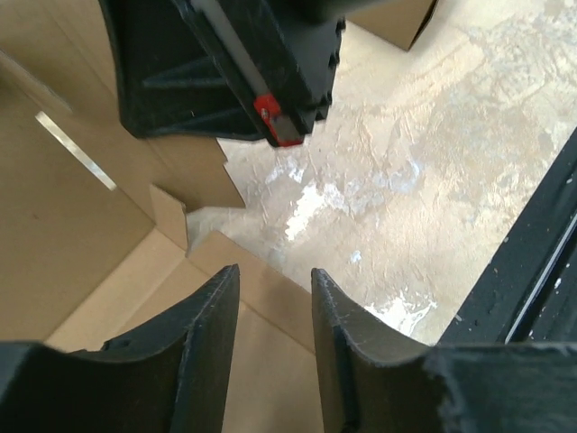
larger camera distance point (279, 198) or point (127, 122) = point (279, 198)
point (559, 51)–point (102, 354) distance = 42.1cm
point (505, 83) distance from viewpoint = 30.0cm
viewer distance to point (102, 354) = 6.4cm
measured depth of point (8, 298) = 16.6cm
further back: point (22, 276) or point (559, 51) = point (559, 51)
